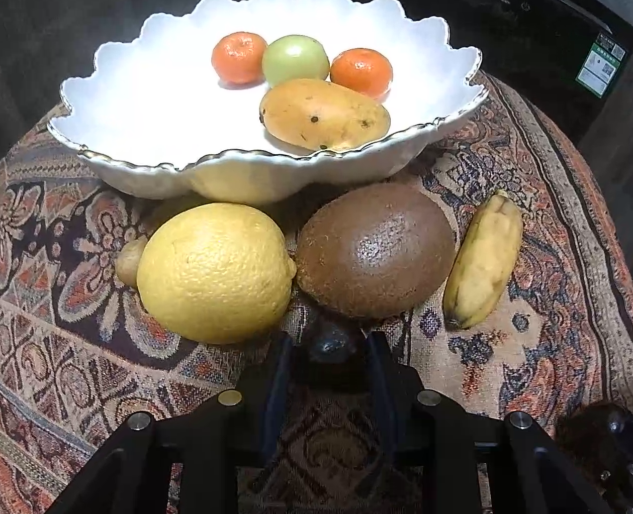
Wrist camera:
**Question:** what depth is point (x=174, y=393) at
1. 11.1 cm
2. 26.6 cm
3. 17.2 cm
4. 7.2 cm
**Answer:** 1. 11.1 cm

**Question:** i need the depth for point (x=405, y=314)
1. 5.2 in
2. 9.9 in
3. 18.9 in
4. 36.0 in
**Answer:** 1. 5.2 in

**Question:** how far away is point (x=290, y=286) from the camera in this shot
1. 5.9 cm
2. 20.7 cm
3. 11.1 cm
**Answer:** 3. 11.1 cm

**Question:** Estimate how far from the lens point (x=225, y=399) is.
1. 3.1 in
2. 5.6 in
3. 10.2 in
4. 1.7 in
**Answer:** 1. 3.1 in

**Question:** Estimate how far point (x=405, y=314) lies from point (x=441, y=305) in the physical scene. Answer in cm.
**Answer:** 1.9 cm

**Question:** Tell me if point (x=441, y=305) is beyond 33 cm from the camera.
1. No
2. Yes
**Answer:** 1. No

